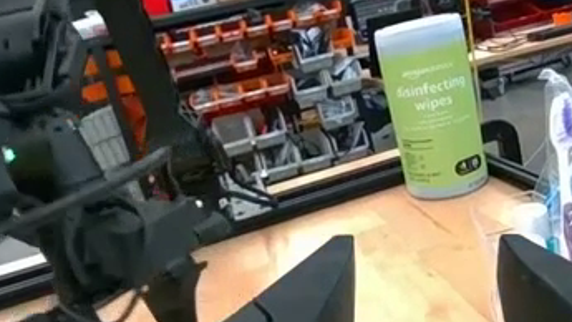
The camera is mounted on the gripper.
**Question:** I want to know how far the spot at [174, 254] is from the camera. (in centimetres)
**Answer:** 34.5 centimetres

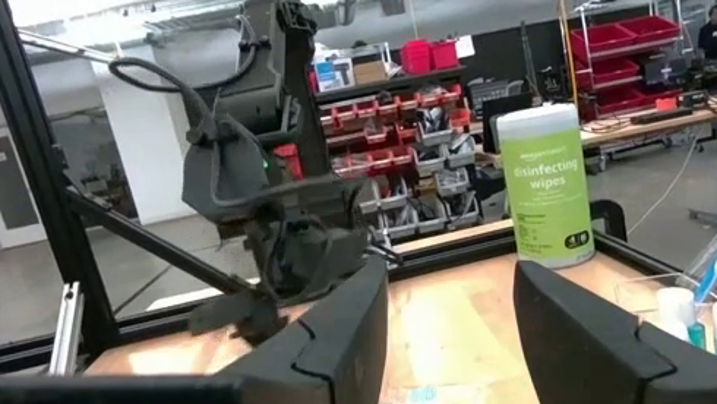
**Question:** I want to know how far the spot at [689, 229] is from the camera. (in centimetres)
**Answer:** 275.7 centimetres

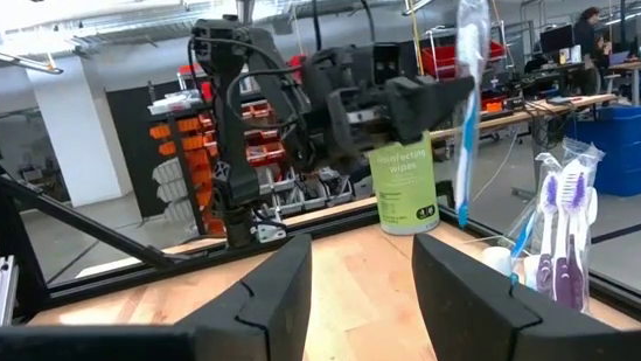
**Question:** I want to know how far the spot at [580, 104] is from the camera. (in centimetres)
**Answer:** 255.4 centimetres

